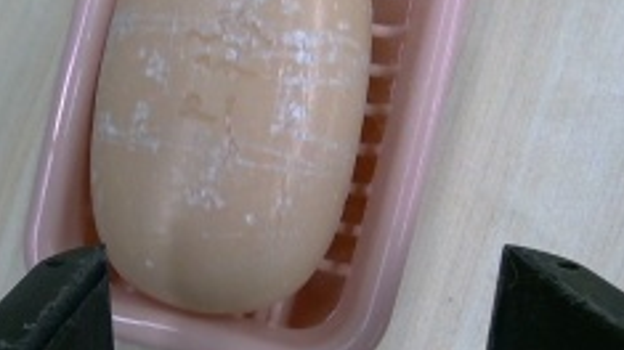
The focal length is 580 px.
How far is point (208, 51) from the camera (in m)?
0.114
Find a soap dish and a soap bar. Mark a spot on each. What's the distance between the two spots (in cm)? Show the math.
Soap dish: pixel (296, 343), depth ≈ 12.8 cm
Soap bar: pixel (234, 67), depth ≈ 11.3 cm
Gap in the image plane ≈ 5.8 cm
Depth gap = 12.8 - 11.3 = 1.5 cm
Distance = √(gap in the image plane² + depth gap²) = √(5.8² + 1.5²) = 6.0 cm
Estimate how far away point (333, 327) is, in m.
0.128
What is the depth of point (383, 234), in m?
0.123
